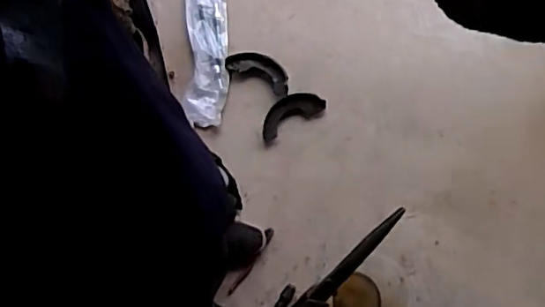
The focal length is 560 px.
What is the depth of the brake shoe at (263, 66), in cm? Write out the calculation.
Edge pixels: (225, 58), (288, 81)
Physical size across the view ~ 19.8 cm
Size in pixels = sqrt((288 - 225)**2 + (81 - 58)**2) = 67 px
Distance = focal length * physical size / size in pixels = 560 * 19.8 / 67 = 165.5 cm
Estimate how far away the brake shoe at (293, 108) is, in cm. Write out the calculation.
Edge pixels: (262, 138), (326, 101)
Physical size across the view ~ 21.3 cm
Size in pixels = sqrt((326 - 262)**2 + (138 - 101)**2) = 74 px
Distance = focal length * physical size / size in pixels = 560 * 21.3 / 74 = 161.2 cm
